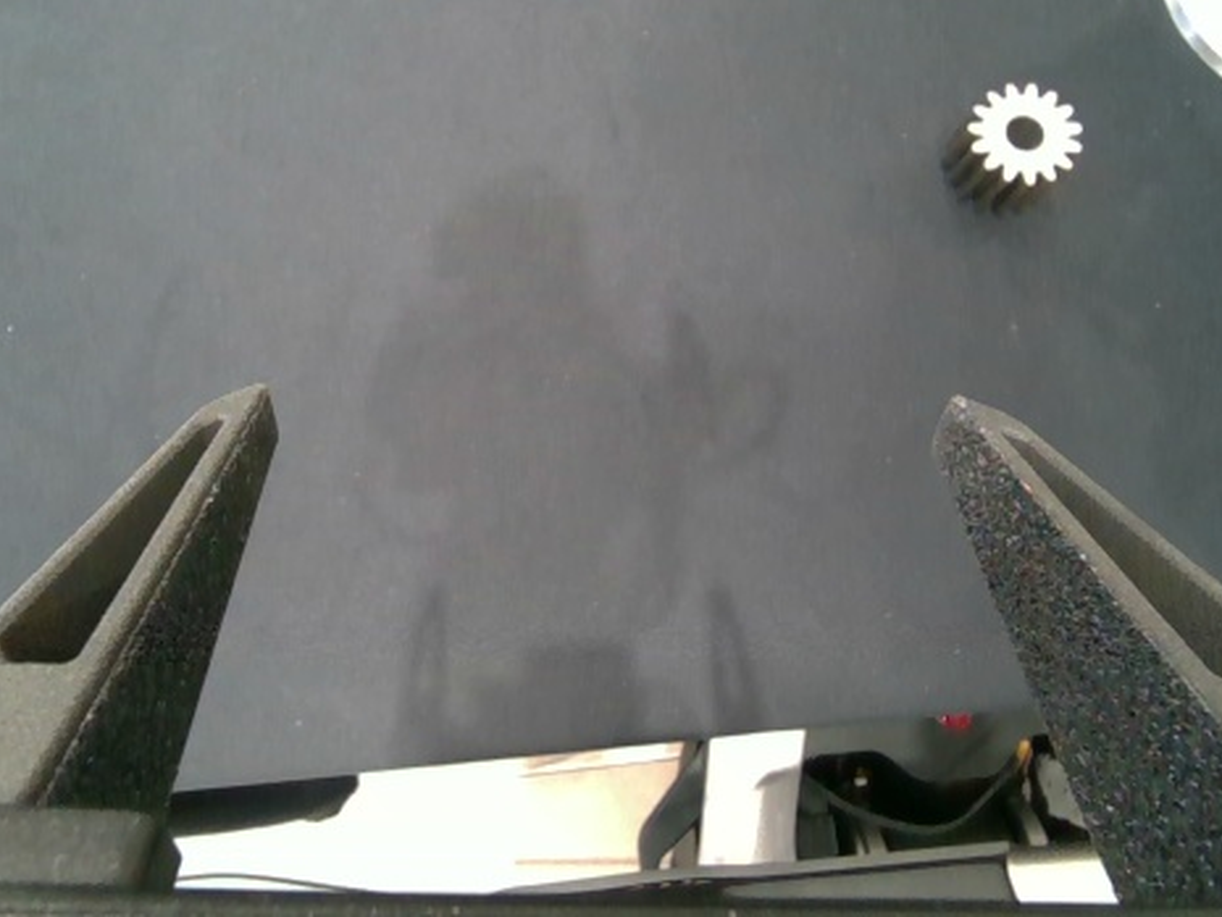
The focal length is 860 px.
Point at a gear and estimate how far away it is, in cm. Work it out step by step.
Location: (1018, 143)
Opposite edges: (974, 108), (1050, 184)
Apparent size = √((1050 − 974)² + (184 − 108)²) = 107 px
Physical size ≈ 4.1 cm
Depth = focal length × physical size ÷ apparent size = 860 × 4.1 ÷ 107 = 33.0 cm
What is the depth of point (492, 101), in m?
0.364
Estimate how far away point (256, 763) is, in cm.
31.8
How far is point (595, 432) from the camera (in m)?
0.337
